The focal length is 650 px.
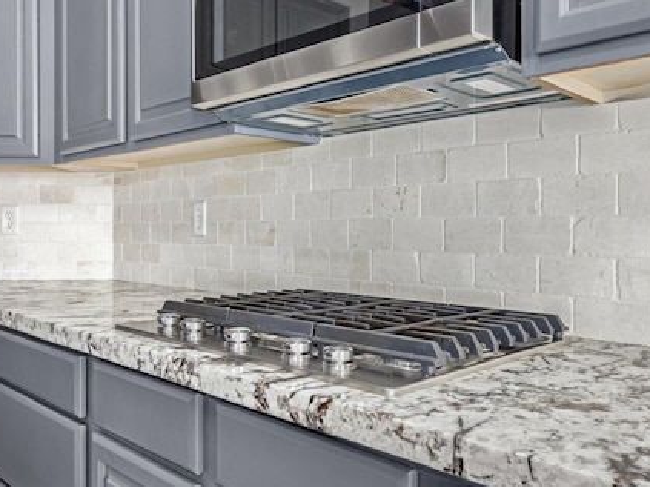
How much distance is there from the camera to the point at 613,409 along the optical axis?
0.73 metres

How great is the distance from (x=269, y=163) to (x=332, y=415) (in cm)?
122

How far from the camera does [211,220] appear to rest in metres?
2.14

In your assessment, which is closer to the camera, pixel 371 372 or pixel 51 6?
pixel 371 372

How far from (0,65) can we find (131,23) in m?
0.73

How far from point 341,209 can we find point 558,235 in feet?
1.99

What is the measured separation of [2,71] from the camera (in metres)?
2.29

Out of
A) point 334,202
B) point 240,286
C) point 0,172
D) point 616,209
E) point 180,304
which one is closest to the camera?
point 616,209

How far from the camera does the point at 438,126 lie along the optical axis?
56.8 inches

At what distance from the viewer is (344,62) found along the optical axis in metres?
1.15

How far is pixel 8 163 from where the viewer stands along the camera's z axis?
7.58ft

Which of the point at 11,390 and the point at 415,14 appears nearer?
the point at 415,14

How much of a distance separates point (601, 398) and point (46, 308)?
142 centimetres

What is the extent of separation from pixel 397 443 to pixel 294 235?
114 centimetres

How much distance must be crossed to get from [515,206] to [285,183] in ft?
2.46

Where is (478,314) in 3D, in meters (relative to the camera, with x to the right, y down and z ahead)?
(0.29, 0.13, 1.20)

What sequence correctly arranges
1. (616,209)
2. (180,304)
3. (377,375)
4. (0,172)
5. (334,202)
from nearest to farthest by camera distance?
(377,375)
(616,209)
(180,304)
(334,202)
(0,172)

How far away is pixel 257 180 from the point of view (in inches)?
76.9

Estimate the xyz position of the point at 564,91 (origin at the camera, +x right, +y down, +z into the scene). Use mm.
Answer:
(409, -259, 1086)

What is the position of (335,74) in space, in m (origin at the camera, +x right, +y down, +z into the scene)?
(0.02, -0.31, 1.20)

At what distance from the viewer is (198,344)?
1145mm

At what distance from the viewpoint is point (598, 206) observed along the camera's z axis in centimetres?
118

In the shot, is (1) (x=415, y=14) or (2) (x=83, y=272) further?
(2) (x=83, y=272)
